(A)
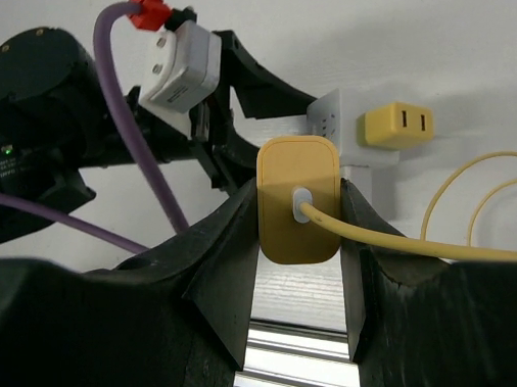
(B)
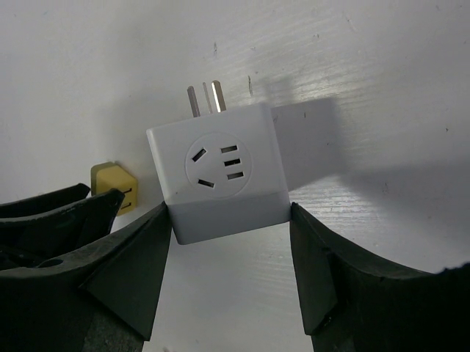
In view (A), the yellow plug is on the right.
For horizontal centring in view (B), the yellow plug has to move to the right.
